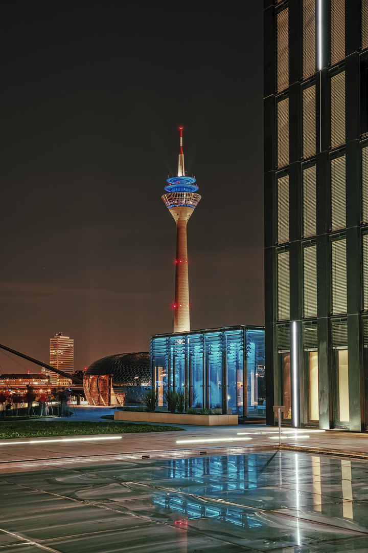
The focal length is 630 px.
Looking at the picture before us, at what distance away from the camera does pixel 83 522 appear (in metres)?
7.92

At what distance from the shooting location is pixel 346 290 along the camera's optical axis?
83.4 ft

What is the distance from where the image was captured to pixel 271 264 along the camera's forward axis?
2972cm

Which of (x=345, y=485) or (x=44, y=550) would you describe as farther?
(x=345, y=485)

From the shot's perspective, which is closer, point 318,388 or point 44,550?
point 44,550

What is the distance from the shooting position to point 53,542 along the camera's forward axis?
6.96 m

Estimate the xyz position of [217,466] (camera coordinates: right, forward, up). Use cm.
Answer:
(73, 1357, -409)

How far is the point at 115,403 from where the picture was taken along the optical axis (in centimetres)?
7169

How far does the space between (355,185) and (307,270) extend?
4.34m

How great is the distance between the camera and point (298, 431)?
24000 mm

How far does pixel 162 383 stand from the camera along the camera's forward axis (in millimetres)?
43812

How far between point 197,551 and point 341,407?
65.1ft

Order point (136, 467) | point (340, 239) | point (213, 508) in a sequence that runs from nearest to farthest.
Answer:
point (213, 508) < point (136, 467) < point (340, 239)

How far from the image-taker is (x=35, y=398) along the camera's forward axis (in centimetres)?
4547

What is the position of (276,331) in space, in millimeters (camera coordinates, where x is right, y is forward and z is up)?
(4264, 28938, -2526)

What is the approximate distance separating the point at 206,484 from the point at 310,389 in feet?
54.6

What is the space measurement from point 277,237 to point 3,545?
24.3 m

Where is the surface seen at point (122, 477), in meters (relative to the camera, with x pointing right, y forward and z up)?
(-1.13, 11.67, -3.73)

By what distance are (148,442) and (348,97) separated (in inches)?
647

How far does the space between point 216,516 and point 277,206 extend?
75.3 feet

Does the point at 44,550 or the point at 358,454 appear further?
the point at 358,454

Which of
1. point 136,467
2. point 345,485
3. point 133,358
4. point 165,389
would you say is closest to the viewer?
point 345,485

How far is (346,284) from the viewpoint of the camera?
2559 cm
